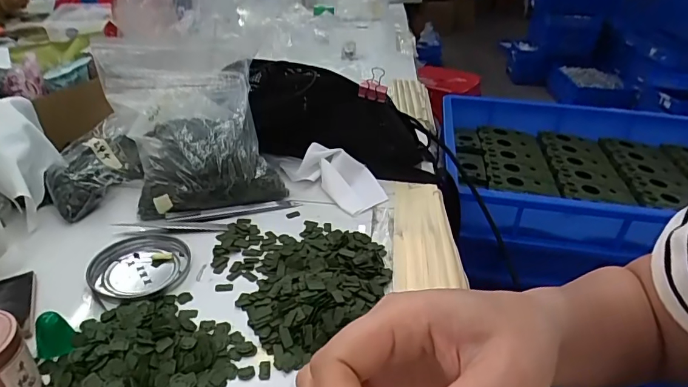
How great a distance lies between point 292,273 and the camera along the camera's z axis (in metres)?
0.38

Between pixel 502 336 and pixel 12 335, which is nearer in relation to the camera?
pixel 502 336

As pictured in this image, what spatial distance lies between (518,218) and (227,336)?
39.2cm

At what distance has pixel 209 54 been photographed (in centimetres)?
50.2

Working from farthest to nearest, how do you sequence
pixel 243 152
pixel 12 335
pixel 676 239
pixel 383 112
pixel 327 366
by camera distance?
pixel 383 112
pixel 243 152
pixel 676 239
pixel 12 335
pixel 327 366

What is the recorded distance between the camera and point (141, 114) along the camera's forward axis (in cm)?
46.6

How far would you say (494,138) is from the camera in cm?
82.3

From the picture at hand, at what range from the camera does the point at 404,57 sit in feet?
3.42

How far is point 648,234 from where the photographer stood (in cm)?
53.9

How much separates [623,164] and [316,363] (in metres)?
0.75

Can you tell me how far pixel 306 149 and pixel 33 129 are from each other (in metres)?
0.28

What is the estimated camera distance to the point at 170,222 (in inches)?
17.11

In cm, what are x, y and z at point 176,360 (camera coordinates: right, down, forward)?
(-11.2, 11.1, 30.1)

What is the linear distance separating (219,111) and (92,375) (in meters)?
0.28

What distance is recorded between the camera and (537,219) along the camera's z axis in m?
0.56

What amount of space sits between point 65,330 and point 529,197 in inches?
18.95

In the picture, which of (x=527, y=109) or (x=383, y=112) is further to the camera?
(x=527, y=109)

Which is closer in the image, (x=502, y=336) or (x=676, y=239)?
(x=502, y=336)

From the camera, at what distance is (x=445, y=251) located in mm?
420

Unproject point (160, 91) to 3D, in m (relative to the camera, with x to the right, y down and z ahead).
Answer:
(-0.195, -0.108, 0.482)

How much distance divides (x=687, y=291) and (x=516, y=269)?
1.059 ft

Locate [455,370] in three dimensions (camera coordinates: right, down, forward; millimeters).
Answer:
(46, 73, 187)

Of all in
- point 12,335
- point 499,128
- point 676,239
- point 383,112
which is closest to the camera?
point 12,335
